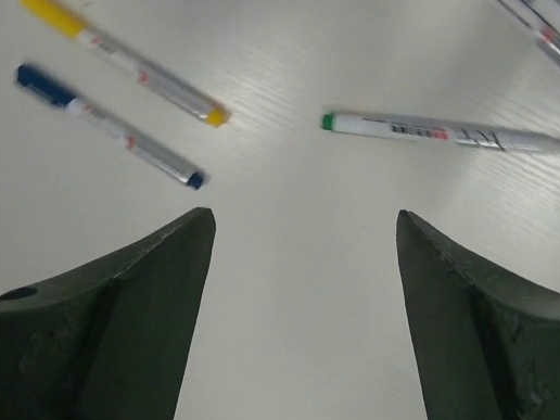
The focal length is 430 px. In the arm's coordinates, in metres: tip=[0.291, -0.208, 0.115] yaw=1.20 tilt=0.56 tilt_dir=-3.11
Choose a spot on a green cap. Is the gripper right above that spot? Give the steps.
Green cap: at (328, 121)
Going straight down, the gripper lands at: (369, 139)
Gap right in the picture ≈ -0.023 m
Gap up in the picture ≈ 0.010 m
Picture right, in the arm's axes = (cos(yaw), sin(yaw)) = (cos(1.20), sin(1.20)) = (0.362, 0.932)
Picture up, in the arm's axes = (-sin(yaw), cos(yaw)) = (-0.932, 0.362)
Move = gap right × picture right + gap up × picture up = -0.023 × (0.362, 0.932) + 0.010 × (-0.932, 0.362) = (-0.018, -0.018) m
Goal = tip + move = (0.291, -0.208) + (-0.018, -0.018) = (0.273, -0.226) m
Distance to move = √((-0.018)² + (-0.018)²) = 0.025 m
Lined up (within 0.02 m)? 0.025 ≥ 0.02, so no
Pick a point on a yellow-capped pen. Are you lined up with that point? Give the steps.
Yellow-capped pen: at (38, 2)
Going straight down, the gripper lands at: (369, 139)
Gap right in the picture ≈ -0.199 m
Gap up in the picture ≈ 0.075 m
Picture right, in the arm's axes = (cos(yaw), sin(yaw)) = (cos(1.20), sin(1.20)) = (0.362, 0.932)
Picture up, in the arm's axes = (-sin(yaw), cos(yaw)) = (-0.932, 0.362)
Move = gap right × picture right + gap up × picture up = -0.199 × (0.362, 0.932) + 0.075 × (-0.932, 0.362) = (-0.142, -0.158) m
Goal = tip + move = (0.291, -0.208) + (-0.142, -0.158) = (0.149, -0.366) m
Distance to move = √((-0.142)² + (-0.158)²) = 0.212 m
Lined up (within 0.02 m)? 0.212 ≥ 0.02, so no
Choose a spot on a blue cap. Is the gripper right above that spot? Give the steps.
Blue cap: at (32, 78)
Going straight down, the gripper lands at: (369, 139)
Gap right in the picture ≈ -0.219 m
Gap up in the picture ≈ 0.030 m
Picture right, in the arm's axes = (cos(yaw), sin(yaw)) = (cos(1.20), sin(1.20)) = (0.362, 0.932)
Picture up, in the arm's axes = (-sin(yaw), cos(yaw)) = (-0.932, 0.362)
Move = gap right × picture right + gap up × picture up = -0.219 × (0.362, 0.932) + 0.030 × (-0.932, 0.362) = (-0.107, -0.193) m
Goal = tip + move = (0.291, -0.208) + (-0.107, -0.193) = (0.184, -0.401) m
Distance to move = √((-0.107)² + (-0.193)²) = 0.221 m
Lined up (within 0.02 m)? 0.221 ≥ 0.02, so no
